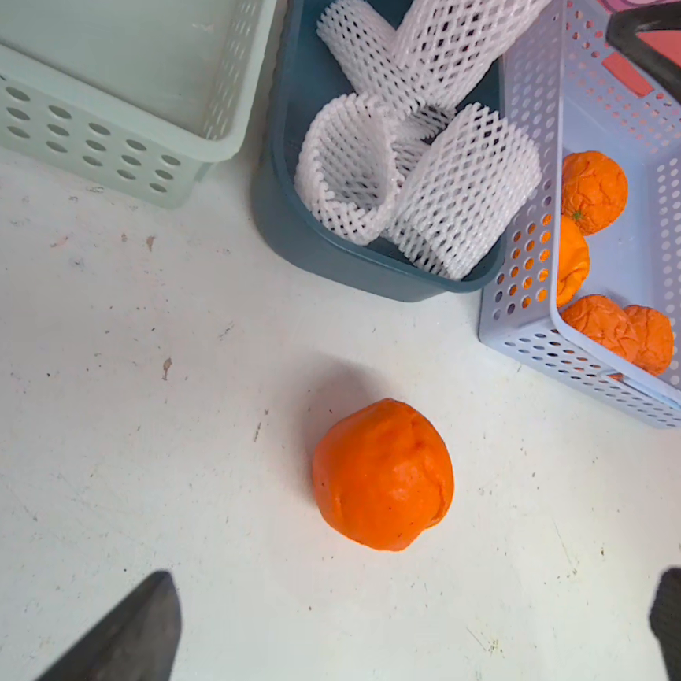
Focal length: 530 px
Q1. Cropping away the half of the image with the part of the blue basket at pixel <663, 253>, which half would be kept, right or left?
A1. left

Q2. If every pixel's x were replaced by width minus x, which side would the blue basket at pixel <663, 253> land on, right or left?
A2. left

